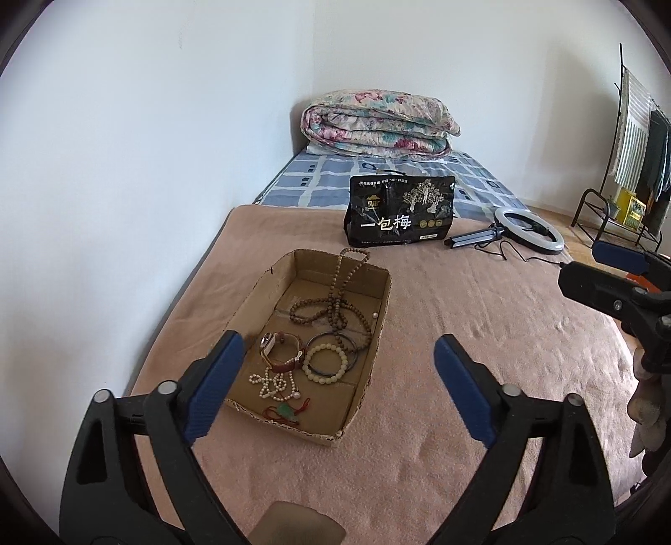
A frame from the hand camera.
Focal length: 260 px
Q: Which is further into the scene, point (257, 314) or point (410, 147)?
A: Point (410, 147) is more distant.
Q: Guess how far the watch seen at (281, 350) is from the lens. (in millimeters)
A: Close to 331 millimeters.
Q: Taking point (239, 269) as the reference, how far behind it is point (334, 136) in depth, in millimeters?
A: by 591 millimeters
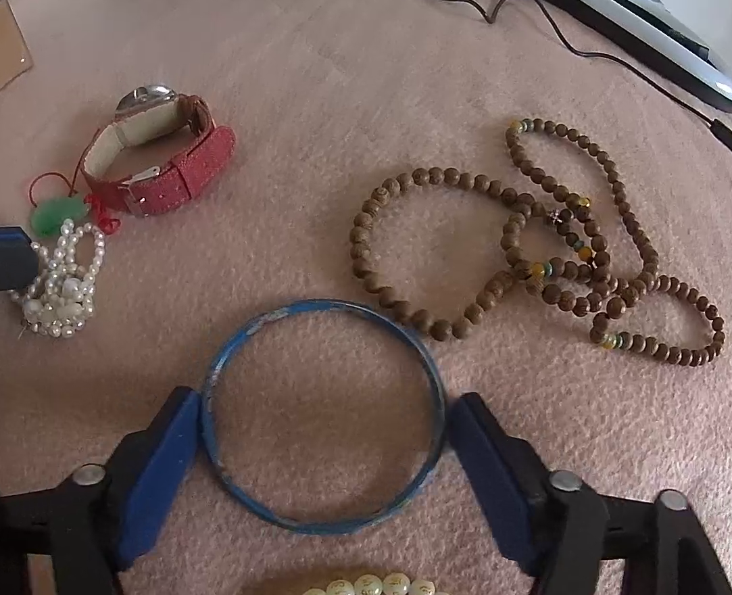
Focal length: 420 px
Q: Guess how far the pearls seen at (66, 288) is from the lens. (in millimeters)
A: Close to 122 millimeters.
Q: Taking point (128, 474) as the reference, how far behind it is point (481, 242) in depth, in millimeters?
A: by 76 millimeters
